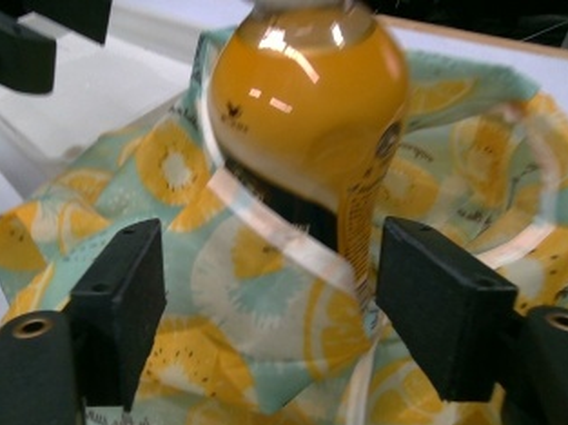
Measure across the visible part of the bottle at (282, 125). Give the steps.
Actual size ≈ 5.2 cm
Endpoints: (212, 108), (392, 152)
Size in pixels = sqrt((392 - 212)^2 + (152 - 108)^2) = 185 px
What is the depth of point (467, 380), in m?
0.071
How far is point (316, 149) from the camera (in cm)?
10.2
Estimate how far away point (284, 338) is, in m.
0.129
